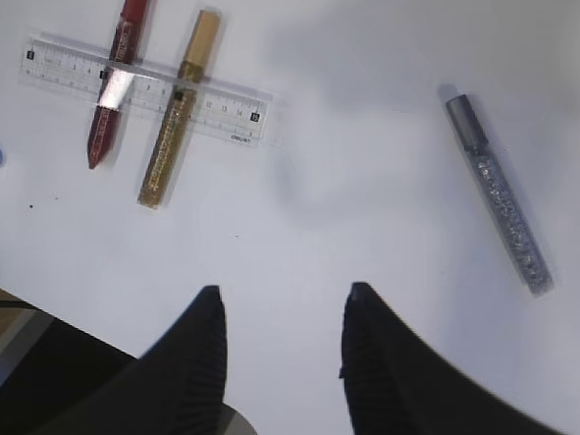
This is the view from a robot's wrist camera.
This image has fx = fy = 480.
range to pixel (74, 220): 13 in
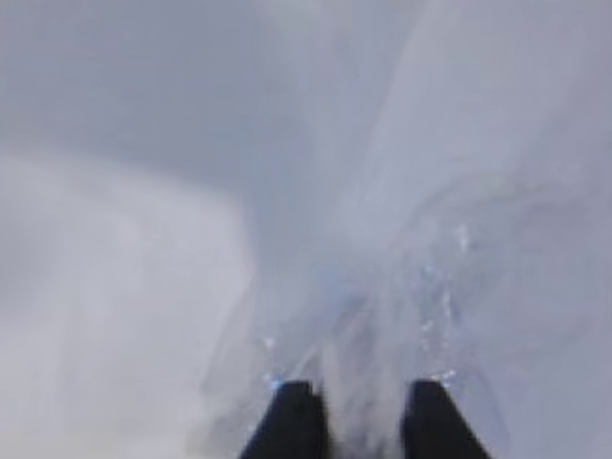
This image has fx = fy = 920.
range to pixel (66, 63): 5 in
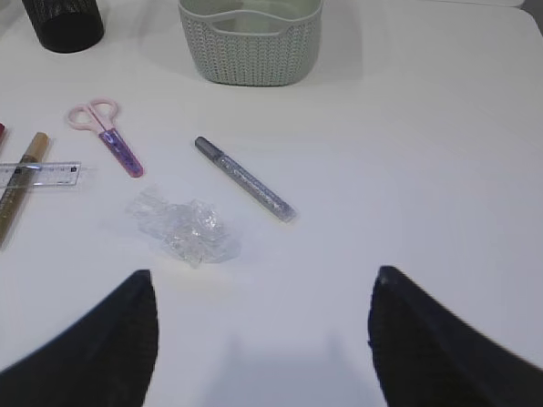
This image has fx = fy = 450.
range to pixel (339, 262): 15 in
